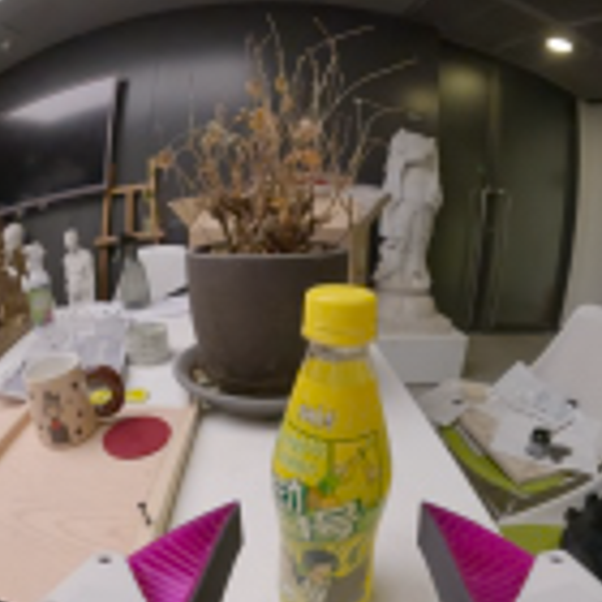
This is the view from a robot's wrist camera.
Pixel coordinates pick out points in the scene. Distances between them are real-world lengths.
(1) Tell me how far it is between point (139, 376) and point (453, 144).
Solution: 3.03 m
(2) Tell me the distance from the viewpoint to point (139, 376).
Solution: 0.58 m
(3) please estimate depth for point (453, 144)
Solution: 2.77 m
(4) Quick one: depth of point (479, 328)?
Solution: 3.20 m
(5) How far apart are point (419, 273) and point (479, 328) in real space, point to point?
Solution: 1.38 m
